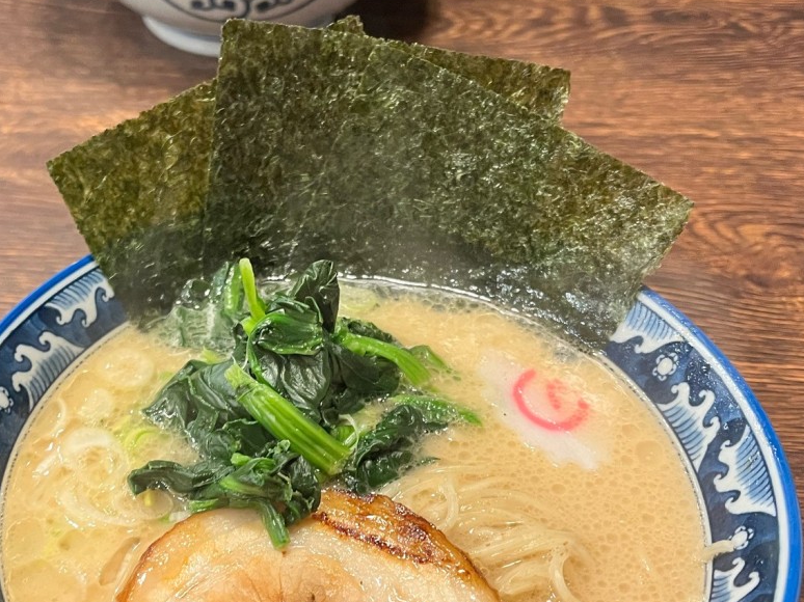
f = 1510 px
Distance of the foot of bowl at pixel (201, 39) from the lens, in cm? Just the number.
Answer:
67.2
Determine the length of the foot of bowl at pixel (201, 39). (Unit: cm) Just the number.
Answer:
7.8
